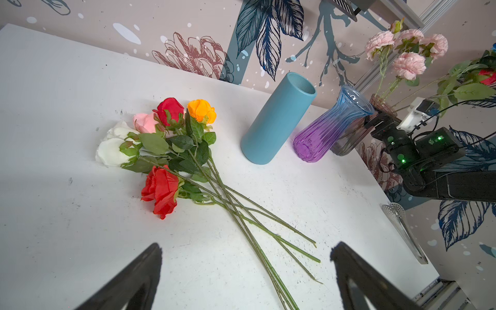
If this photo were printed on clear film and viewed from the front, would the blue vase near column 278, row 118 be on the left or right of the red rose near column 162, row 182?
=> right
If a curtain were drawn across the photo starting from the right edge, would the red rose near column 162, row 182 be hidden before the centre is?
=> no
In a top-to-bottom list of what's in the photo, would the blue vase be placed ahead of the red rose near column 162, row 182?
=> yes
